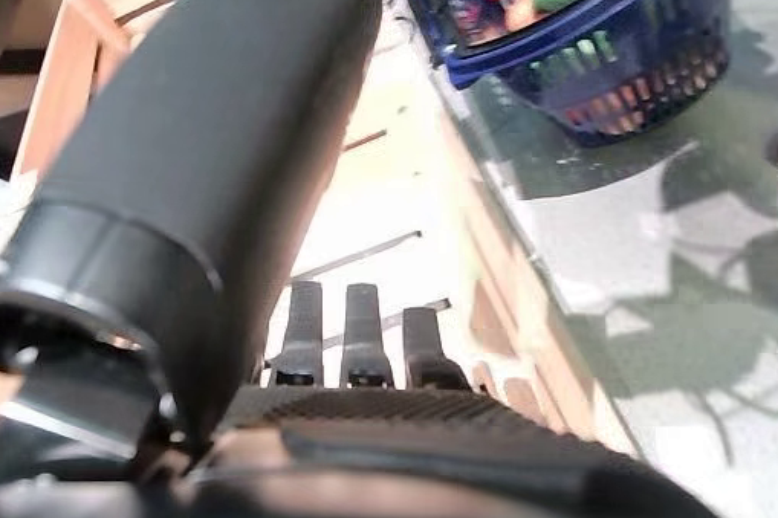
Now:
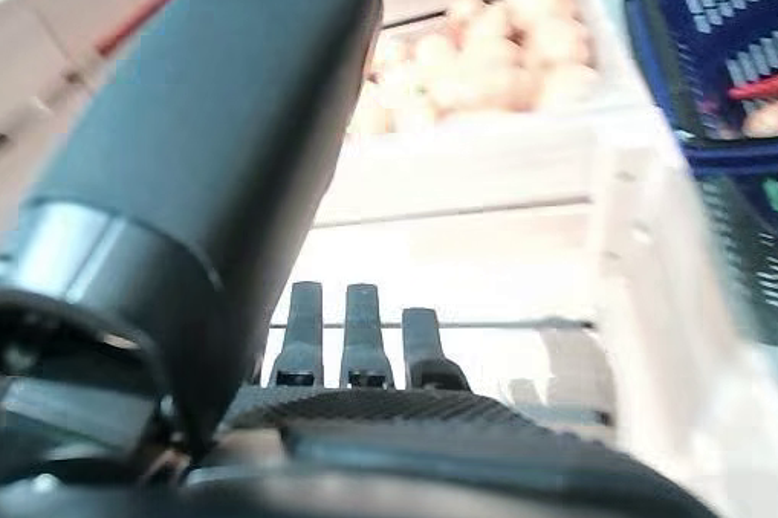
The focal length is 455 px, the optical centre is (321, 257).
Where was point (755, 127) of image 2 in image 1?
[514, 19]
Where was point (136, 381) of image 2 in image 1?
on the gripper
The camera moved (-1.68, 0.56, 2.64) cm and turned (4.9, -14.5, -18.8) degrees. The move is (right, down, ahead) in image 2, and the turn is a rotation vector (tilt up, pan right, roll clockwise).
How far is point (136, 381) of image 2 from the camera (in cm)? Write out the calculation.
Match in image 1: it moves with the camera, so can't triangulate
Estimated depth ≈ 5.6 cm
